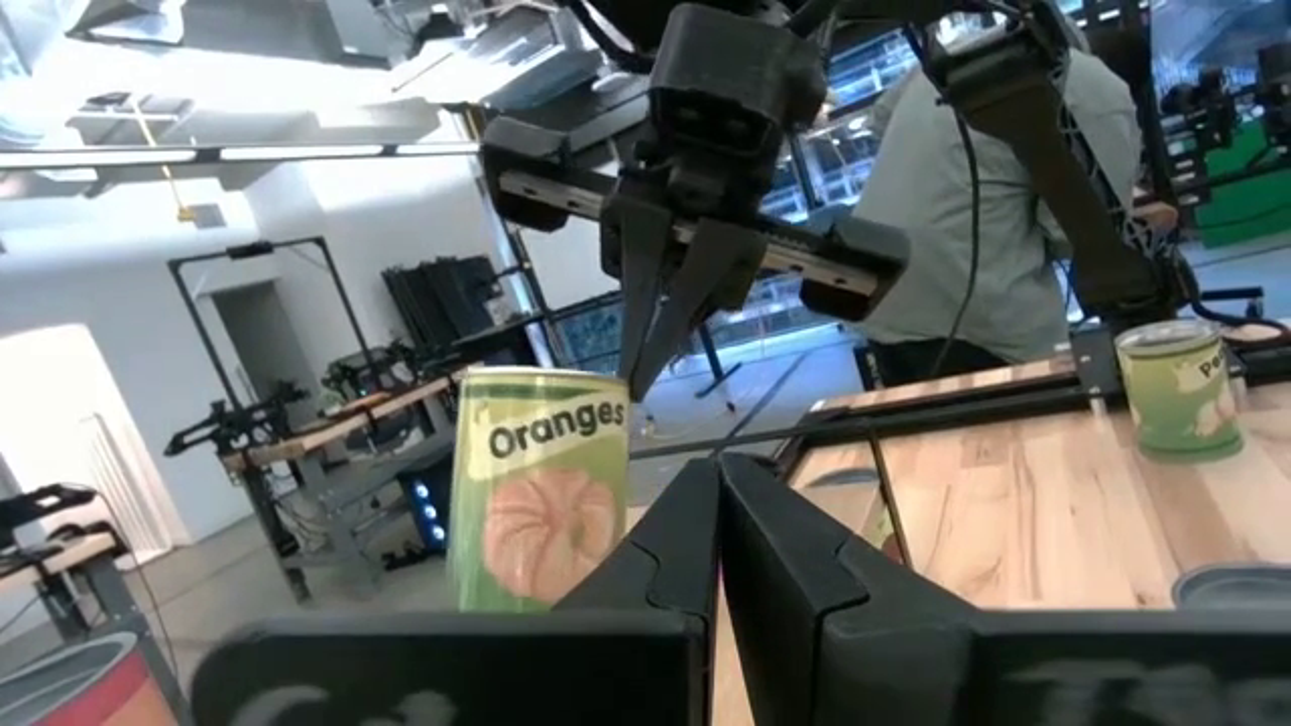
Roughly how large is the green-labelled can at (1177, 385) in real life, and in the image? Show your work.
Real size: about 11.3 cm
Opposite edges: (1165, 323), (1193, 461)
Size in the image = sqrt((1193 - 1165)^2 + (461 - 323)^2) = 141 px
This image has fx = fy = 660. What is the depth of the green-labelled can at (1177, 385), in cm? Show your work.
Distance from the camera = focal length * real size / size in the image = 660 * 11.3 / 141 = 52.9 cm
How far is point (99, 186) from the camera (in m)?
4.347
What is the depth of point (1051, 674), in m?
0.036
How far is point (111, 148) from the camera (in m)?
3.578
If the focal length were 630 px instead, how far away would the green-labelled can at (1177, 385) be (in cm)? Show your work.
Distance from the camera = focal length * real size / size in the image = 630 * 11.3 / 141 = 50.5 cm
